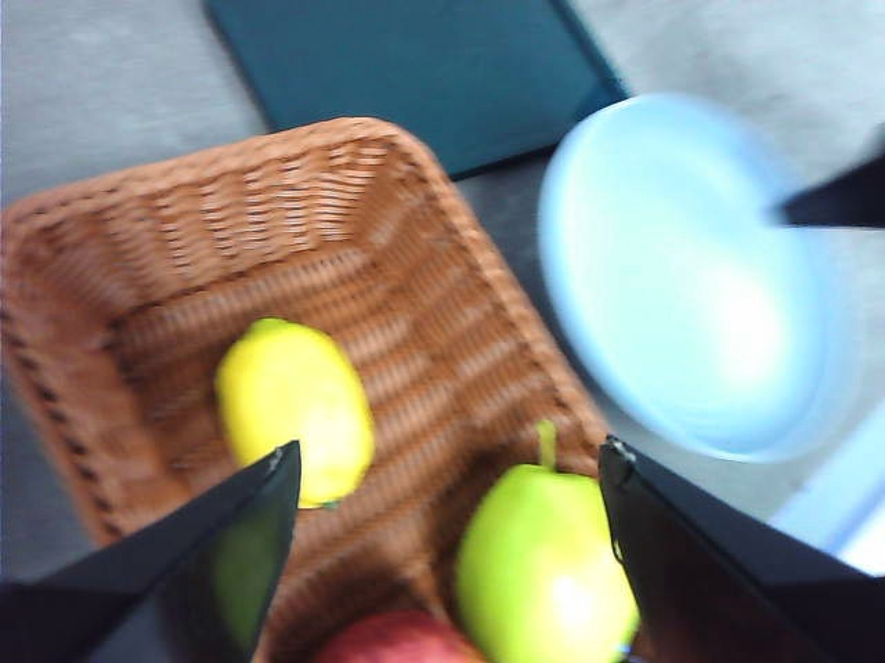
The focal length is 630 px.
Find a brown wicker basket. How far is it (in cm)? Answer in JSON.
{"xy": [333, 227], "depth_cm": 32.9}
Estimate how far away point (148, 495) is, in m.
0.230
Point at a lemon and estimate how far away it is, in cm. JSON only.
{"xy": [286, 386], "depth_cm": 24.3}
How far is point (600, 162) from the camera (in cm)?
34.2
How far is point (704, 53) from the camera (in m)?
0.543
